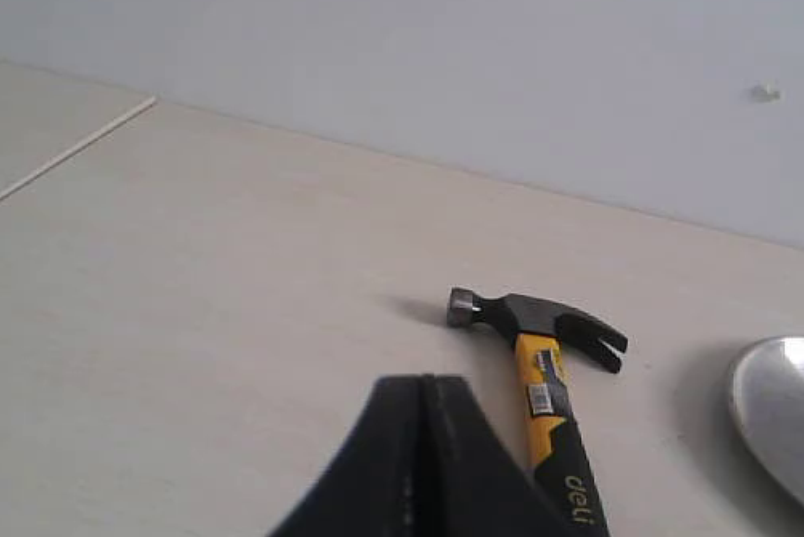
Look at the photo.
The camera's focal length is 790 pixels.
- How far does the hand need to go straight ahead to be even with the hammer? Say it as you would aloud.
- Twelve inches.
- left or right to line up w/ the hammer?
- Right.
